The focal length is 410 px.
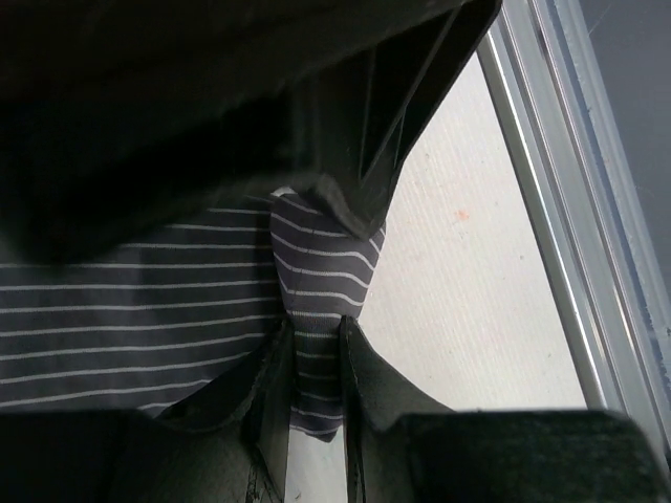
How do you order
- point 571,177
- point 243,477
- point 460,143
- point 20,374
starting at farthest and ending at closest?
point 571,177, point 460,143, point 20,374, point 243,477

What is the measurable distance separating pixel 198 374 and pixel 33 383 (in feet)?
0.163

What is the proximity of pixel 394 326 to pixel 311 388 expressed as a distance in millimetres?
65

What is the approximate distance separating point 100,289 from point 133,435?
0.371ft

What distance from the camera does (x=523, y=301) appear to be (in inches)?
8.99

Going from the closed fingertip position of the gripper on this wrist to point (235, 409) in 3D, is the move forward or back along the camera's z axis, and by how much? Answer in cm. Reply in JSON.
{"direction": "back", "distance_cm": 7.6}

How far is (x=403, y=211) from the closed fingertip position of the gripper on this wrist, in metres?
0.078

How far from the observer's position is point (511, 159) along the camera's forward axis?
0.237 meters

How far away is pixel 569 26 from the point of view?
263 millimetres

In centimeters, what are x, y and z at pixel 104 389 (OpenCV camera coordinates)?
(-8.0, 4.5, 13.5)

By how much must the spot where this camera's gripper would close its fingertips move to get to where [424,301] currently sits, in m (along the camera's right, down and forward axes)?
(0.048, -0.002, 0.051)

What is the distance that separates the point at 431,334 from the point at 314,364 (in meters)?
0.082

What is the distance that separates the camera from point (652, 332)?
0.265 m

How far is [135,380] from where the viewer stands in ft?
0.455

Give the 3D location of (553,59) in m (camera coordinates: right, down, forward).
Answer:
(0.133, -0.124, 0.255)

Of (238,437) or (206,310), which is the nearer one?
(238,437)

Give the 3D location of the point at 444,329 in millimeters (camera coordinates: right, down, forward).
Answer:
(50, 37, 203)

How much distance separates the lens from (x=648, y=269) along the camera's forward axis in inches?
10.62

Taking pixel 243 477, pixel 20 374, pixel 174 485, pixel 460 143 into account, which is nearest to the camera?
pixel 174 485

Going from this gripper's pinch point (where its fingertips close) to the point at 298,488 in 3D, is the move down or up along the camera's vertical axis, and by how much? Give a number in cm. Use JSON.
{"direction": "down", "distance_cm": 7.0}

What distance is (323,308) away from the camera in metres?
0.141

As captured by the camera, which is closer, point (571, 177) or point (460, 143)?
point (460, 143)

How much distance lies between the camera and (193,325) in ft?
0.475

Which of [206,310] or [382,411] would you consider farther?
[206,310]

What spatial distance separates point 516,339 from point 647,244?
0.432 feet

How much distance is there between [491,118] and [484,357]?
0.133 meters

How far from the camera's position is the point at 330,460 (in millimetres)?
171
